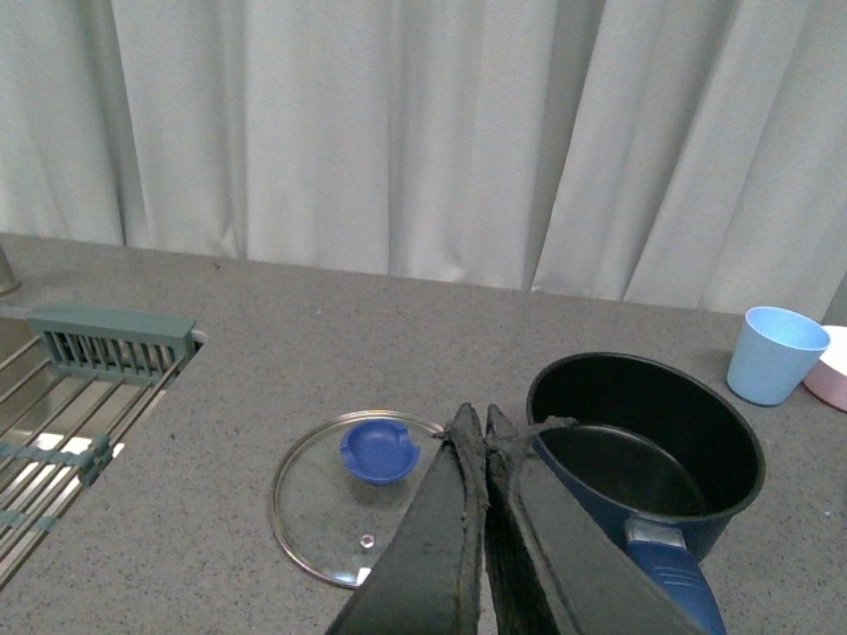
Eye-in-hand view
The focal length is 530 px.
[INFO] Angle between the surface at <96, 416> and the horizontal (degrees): 5
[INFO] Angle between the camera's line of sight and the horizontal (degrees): 33
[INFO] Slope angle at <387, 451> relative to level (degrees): 15
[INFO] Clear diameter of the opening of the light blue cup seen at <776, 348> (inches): 2.7
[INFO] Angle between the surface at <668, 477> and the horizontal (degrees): 10
